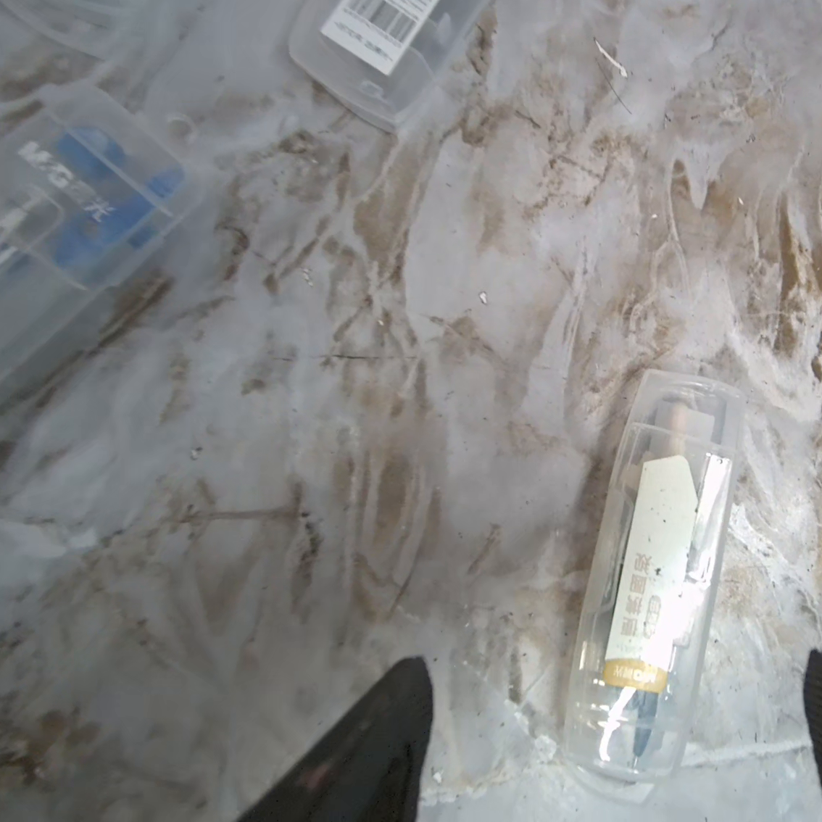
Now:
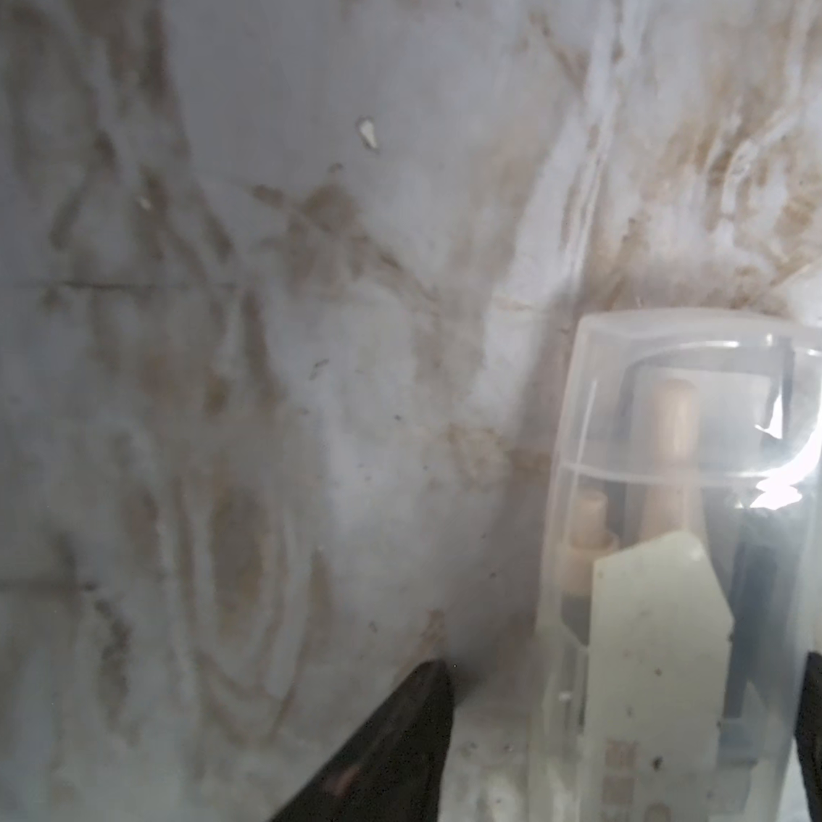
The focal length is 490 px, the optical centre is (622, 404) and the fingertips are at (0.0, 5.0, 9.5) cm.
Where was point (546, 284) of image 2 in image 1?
[556, 358]
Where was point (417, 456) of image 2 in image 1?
[492, 437]
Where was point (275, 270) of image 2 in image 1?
[434, 351]
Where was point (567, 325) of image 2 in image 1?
[566, 375]
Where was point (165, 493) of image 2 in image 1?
[360, 459]
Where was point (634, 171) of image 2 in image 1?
[593, 314]
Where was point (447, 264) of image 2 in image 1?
[513, 349]
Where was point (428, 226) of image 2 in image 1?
[506, 334]
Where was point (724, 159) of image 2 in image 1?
[629, 310]
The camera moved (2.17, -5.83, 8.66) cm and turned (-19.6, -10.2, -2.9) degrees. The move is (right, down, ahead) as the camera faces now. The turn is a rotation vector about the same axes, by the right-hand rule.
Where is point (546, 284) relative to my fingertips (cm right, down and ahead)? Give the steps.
Same point in image 1: (556, 358)
Lens distortion: small
Corrected for the turn = (556, 358) rotated by (19.6, 10.2, 2.9) degrees = (650, 175)
Parallax in y = 175 - 284 = -109 px
Pixels from centre = 175 - 404 = -229 px
Depth = (focal length · move down - pixels from centre · move ahead) / parallax = (490 · (-5.83) - (-229) · 8.66) / (-109) = (-2856.7 - (-1983.14)) / (-109) = -873.56 / (-109) = 8.0 cm
Right of the camera = (x - centre x) · depth / focal length = (546 - 622) · 8.0 / 490 = -1.2 cm
Down from the camera = (y - centre y) · depth / focal length = (284 - 404) · 8.0 / 490 = -2.0 cm
From the fingertips = (right, down, depth) - fingertips = (-1.2, -2.0, 8.0) - (0.0, 5.0, 9.5) = (-1.2, -7.0, -1.5) cm
Between the fingers? no
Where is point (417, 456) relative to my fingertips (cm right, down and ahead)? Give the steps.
Same point in image 1: (492, 437)
Lens distortion: small
Corrected for the turn = (492, 437) rotated by (19.6, 10.2, 2.9) degrees = (583, 263)
Parallax in y = 263 - 456 = -193 px
Pixels from centre = 263 - 404 = -141 px
Depth = (focal length · move down - pixels from centre · move ahead) / parallax = (490 · (-5.83) - (-141) · 8.66) / (-193) = (-2856.7 - (-1221.06)) / (-193) = -1635.64 / (-193) = 8.5 cm
Right of the camera = (x - centre x) · depth / focal length = (417 - 622) · 8.5 / 490 = -3.6 cm
Down from the camera = (y - centre y) · depth / focal length = (456 - 404) · 8.5 / 490 = 0.9 cm
From the fingertips = (right, down, depth) - fingertips = (-3.6, 0.9, 8.5) - (0.0, 5.0, 9.5) = (-3.6, -4.1, -1.0) cm
Between the fingers? no
